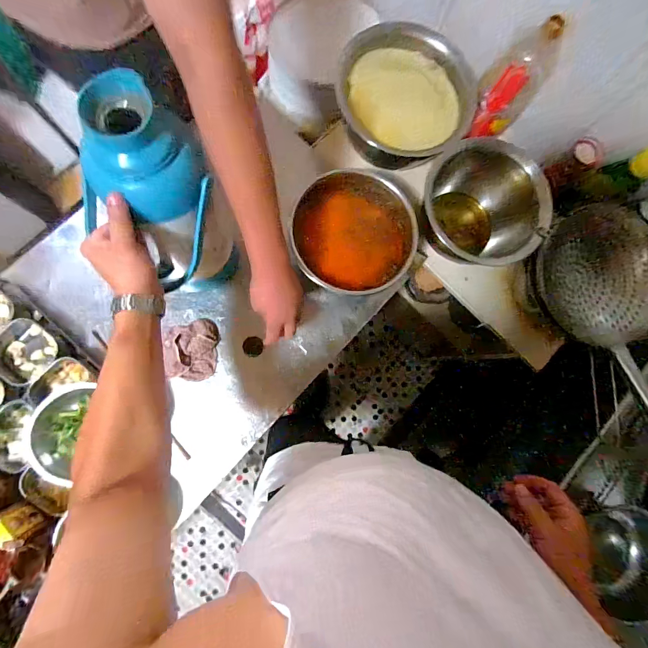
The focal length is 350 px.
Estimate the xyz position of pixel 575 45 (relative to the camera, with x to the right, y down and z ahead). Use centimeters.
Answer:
(51.5, -57.0, 71.7)

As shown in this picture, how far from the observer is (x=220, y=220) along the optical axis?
26.46 inches

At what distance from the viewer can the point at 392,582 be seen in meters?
0.235

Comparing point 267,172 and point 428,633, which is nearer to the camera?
point 428,633

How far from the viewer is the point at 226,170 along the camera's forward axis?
477 mm

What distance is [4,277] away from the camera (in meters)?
0.692

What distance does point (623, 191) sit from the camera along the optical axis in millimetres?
748

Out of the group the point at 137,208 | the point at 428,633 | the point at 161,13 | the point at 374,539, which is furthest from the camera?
the point at 137,208

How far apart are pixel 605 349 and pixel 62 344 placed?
1050mm

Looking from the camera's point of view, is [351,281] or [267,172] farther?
[351,281]

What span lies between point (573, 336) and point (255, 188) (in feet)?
2.376

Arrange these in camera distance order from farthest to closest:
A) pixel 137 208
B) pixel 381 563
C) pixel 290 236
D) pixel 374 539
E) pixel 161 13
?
1. pixel 290 236
2. pixel 137 208
3. pixel 161 13
4. pixel 374 539
5. pixel 381 563

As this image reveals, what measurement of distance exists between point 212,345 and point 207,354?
0.069 ft

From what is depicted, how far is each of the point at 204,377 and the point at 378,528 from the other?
0.527 m

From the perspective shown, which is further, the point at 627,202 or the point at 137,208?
the point at 627,202

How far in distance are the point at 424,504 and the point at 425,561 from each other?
7.4 centimetres

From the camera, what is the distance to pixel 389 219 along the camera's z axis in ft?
2.350

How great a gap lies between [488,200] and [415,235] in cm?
26.8

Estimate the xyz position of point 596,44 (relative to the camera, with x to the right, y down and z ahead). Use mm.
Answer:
(536, -549, 688)

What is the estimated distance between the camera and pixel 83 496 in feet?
1.135

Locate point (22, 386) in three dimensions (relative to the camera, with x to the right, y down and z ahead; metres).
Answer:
(-0.560, 0.115, 0.650)

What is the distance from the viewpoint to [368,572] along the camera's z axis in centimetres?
23.9

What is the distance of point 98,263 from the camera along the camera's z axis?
0.449 meters
